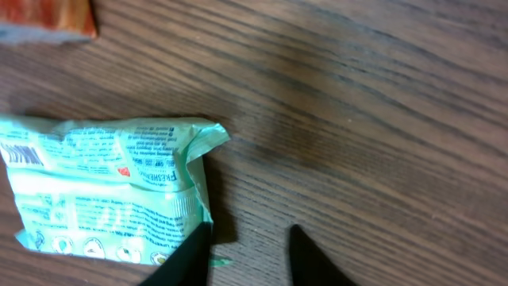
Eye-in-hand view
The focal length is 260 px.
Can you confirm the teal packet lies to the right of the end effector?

Nope

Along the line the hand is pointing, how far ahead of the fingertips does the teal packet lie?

1.1 inches

